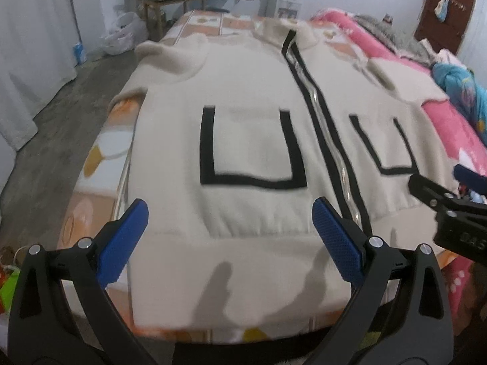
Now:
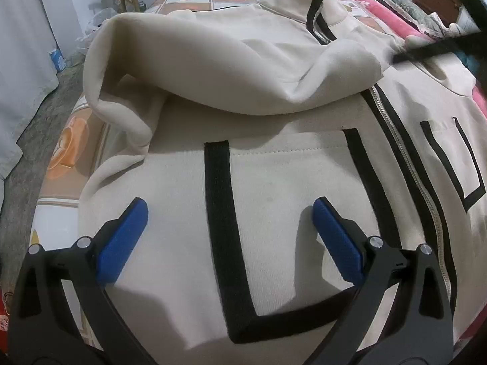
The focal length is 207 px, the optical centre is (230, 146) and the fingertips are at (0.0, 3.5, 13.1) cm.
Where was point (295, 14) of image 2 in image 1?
[275, 42]
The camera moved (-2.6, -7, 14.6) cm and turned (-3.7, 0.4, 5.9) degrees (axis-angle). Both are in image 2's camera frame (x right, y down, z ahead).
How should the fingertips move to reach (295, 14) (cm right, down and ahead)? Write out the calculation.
Match in image 1: (275, 42)
Lens distortion: too large to triangulate
Estimated depth: about 24.4 cm
Right of the camera: about 9.5 cm
Down from the camera: about -19.0 cm
From the fingertips = (right, down, depth) - fingertips = (9.5, -19.0, 24.4) - (0.0, 3.5, 13.1) = (9.5, -22.5, 11.3) cm
Would the fingertips close on that exact spot? no
